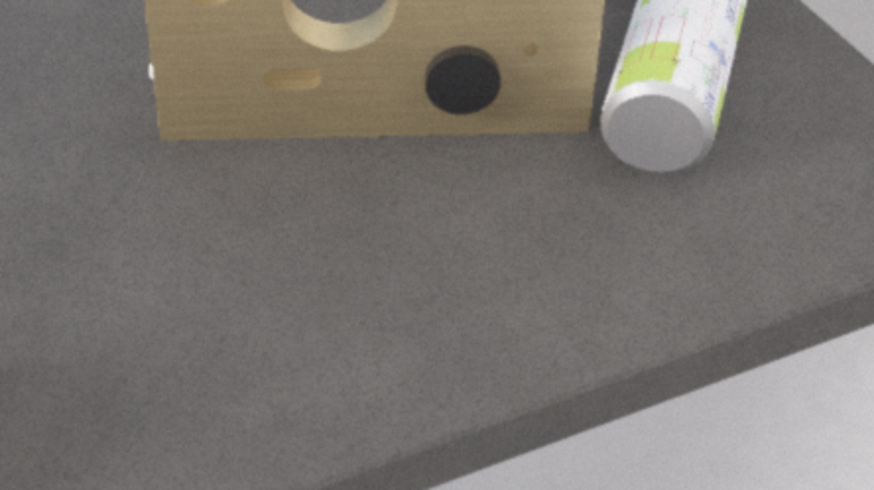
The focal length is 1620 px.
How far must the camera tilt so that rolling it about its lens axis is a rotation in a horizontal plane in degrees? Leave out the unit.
47

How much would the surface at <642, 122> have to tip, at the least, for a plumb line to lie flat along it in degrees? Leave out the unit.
0

